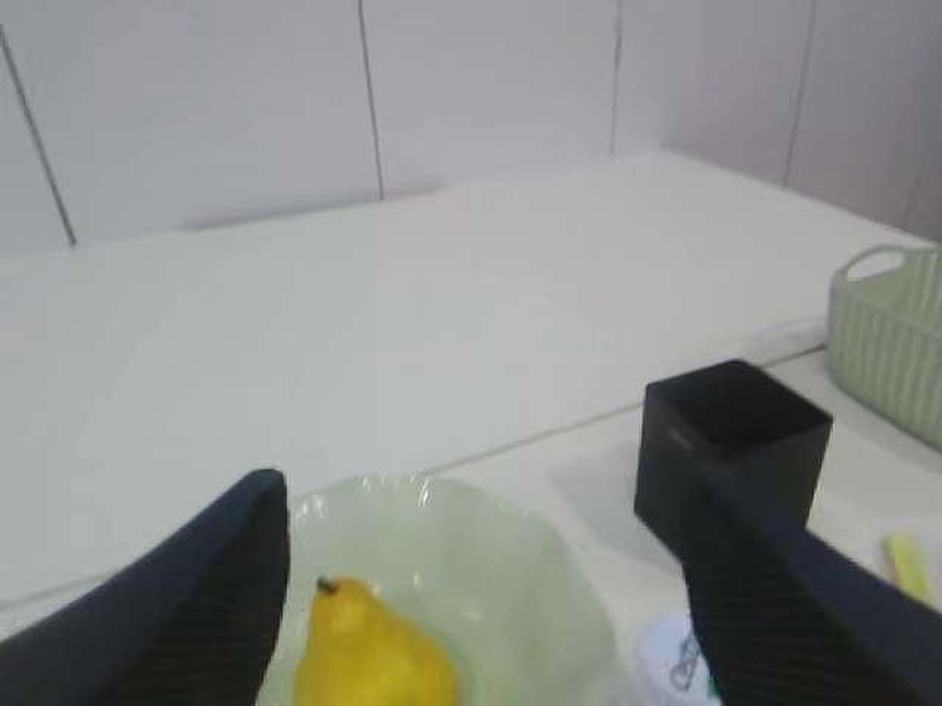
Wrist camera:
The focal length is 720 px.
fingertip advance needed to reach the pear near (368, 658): 5.3 in.
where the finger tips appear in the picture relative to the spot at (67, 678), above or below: Above.
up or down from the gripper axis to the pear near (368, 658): Down.
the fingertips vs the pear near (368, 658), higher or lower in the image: Higher.
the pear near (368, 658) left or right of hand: Left.
